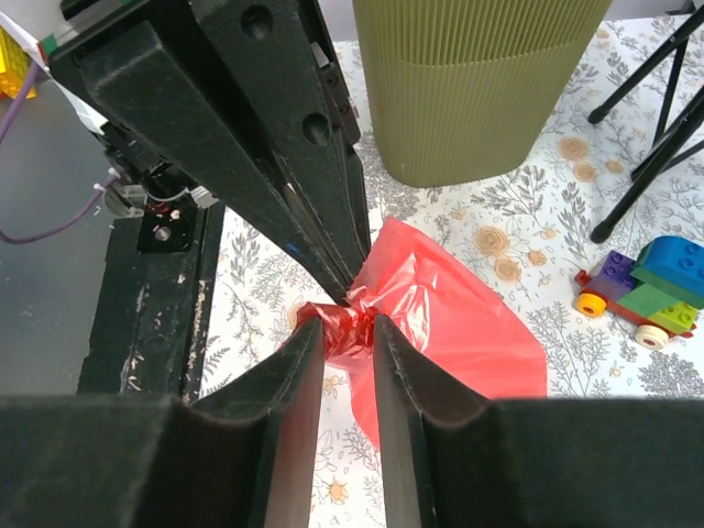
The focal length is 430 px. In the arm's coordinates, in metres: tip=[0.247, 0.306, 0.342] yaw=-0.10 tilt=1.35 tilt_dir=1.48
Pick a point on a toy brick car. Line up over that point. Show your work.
Toy brick car: pixel (653, 290)
Where the gripper would land: (372, 434)
Gap right in the picture ≈ 0.262 m
Gap up in the picture ≈ 0.111 m
Picture right, in the arm's axes = (cos(yaw), sin(yaw)) = (cos(-0.10), sin(-0.10)) = (0.995, -0.100)
Picture up, in the arm's axes = (-sin(yaw), cos(yaw)) = (0.100, 0.995)
Move = gap right × picture right + gap up × picture up = 0.262 × (0.995, -0.100) + 0.111 × (0.100, 0.995) = (0.272, 0.084) m
Target = tip + move = (0.247, 0.306) + (0.272, 0.084) = (0.519, 0.390) m
Distance to move = √(0.272² + 0.084²) = 0.285 m
Lined up already (within 0.02 m)? 0.285 ≥ 0.02, so no
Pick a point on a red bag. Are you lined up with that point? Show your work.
Red bag: pixel (411, 281)
Where the gripper would land: (372, 434)
Gap right in the picture ≈ 0.022 m
Gap up in the picture ≈ 0.016 m
Picture right, in the arm's axes = (cos(yaw), sin(yaw)) = (cos(-0.10), sin(-0.10)) = (0.995, -0.100)
Picture up, in the arm's axes = (-sin(yaw), cos(yaw)) = (0.100, 0.995)
Move = gap right × picture right + gap up × picture up = 0.022 × (0.995, -0.100) + 0.016 × (0.100, 0.995) = (0.023, 0.014) m
Target = tip + move = (0.247, 0.306) + (0.023, 0.014) = (0.270, 0.320) m
Distance to move = √(0.023² + 0.014²) = 0.027 m
Lined up (within 0.02 m)? 0.027 ≥ 0.02, so no
